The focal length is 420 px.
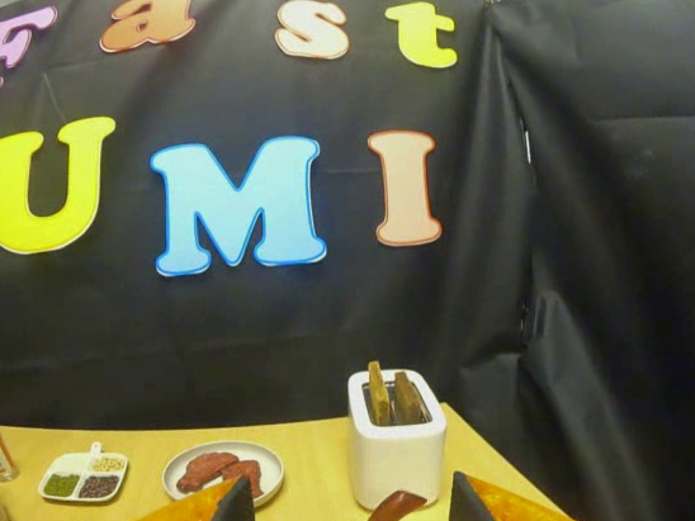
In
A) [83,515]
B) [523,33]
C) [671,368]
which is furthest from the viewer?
[523,33]

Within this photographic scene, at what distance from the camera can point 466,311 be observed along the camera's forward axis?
99.5 centimetres

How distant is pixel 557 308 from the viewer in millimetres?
923

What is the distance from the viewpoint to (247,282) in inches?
33.55

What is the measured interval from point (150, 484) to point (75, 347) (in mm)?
411

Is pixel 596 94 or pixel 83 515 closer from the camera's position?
pixel 83 515

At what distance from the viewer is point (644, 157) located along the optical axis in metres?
0.676

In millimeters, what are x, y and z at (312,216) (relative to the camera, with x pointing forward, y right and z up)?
(890, -76, 112)

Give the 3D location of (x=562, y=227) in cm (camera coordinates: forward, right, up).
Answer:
(92.7, 53.8, 11.1)

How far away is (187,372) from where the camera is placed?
2.684ft

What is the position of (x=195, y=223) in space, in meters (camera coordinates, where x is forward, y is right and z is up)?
(0.818, -0.317, 0.095)

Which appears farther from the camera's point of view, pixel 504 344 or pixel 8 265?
pixel 504 344

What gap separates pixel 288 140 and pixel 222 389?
647 mm

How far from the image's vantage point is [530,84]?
989mm

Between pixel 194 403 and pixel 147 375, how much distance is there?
0.130 metres

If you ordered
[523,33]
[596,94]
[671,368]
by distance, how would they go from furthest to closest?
[523,33], [596,94], [671,368]

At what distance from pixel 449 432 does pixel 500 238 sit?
571mm

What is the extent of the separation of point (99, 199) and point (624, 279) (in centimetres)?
114.9

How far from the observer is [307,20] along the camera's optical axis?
2.858 feet

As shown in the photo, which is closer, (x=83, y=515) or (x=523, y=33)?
(x=83, y=515)

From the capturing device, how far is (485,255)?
0.999 meters

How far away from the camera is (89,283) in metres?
0.751

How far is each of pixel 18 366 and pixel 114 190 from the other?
0.521 m
